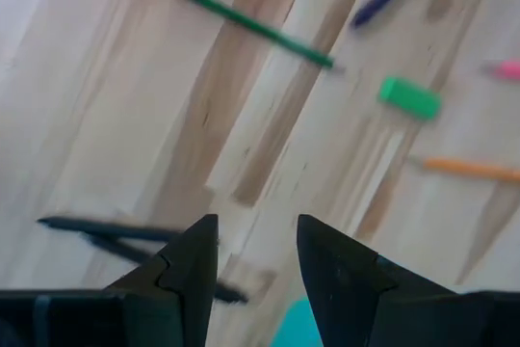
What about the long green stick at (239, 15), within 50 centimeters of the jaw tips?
yes
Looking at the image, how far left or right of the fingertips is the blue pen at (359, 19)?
right by 9.2 centimeters
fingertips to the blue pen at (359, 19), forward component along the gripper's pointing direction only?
around 18.6 centimeters
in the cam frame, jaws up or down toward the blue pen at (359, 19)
up
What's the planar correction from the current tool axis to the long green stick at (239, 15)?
left by 0.7 centimeters and up by 9.2 centimeters
